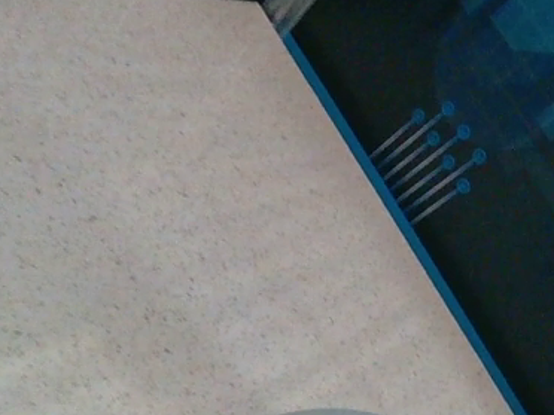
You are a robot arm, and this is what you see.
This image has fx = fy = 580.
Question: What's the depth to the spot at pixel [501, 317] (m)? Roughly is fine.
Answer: roughly 0.72m

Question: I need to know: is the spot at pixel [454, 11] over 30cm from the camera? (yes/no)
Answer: yes

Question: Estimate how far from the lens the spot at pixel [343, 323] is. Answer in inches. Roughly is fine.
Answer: roughly 24in

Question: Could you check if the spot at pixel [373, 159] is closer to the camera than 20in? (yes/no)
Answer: no

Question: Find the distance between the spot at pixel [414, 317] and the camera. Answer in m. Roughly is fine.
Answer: roughly 0.67m

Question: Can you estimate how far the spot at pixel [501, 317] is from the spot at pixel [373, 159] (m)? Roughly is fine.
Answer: roughly 0.28m

